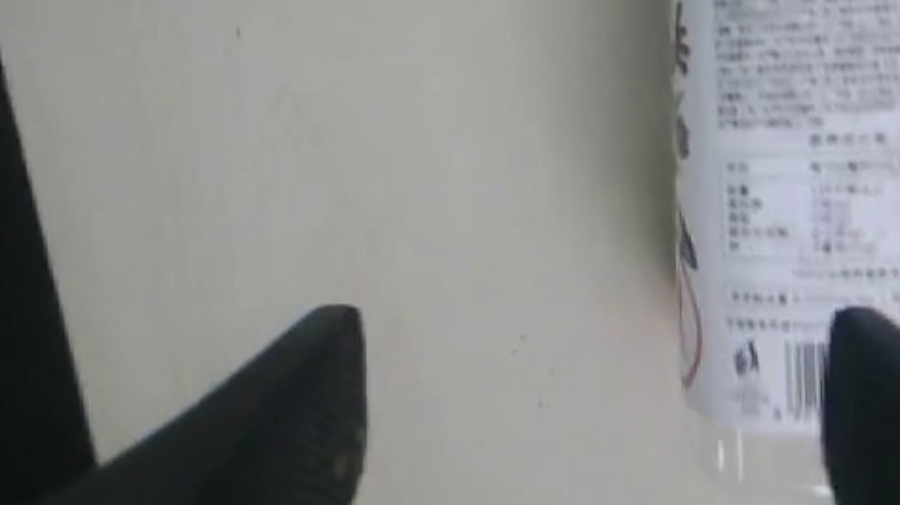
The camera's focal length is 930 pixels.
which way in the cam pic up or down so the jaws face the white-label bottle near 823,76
Up.
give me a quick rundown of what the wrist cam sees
Two dark gripper fingers reach in from the bottom over a plain, pale surface with a few small specks. On the right is part of a container with a printed label and a barcode, and there's a dark area along the left edge.
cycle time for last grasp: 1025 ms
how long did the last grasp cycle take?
The last grasp cycle took 1025 ms.
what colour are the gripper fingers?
They're black.
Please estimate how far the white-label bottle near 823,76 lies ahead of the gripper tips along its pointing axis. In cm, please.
Approximately 7.3 cm.
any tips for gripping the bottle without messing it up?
Close the jaws slowly around its sides and use only as much force as it takes to keep it from slipping, so it doesn't get crushed.
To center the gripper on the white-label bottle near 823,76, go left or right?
Right.
